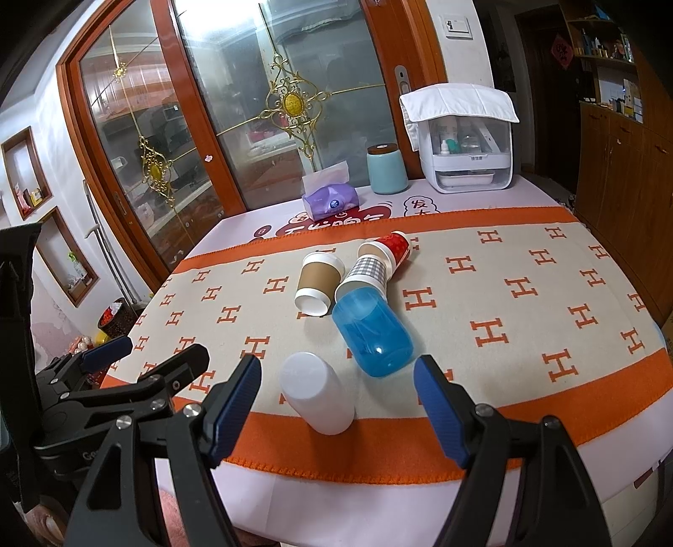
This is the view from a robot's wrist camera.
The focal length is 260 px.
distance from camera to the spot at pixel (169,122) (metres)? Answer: 0.802 m.
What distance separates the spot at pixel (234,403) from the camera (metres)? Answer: 0.086 m.
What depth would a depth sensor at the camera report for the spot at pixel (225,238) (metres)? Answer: 0.770 m.
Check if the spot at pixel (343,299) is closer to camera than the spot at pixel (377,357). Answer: No.
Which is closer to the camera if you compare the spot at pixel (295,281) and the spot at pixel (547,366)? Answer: The spot at pixel (547,366).
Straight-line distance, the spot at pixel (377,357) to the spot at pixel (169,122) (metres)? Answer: 1.282 m.
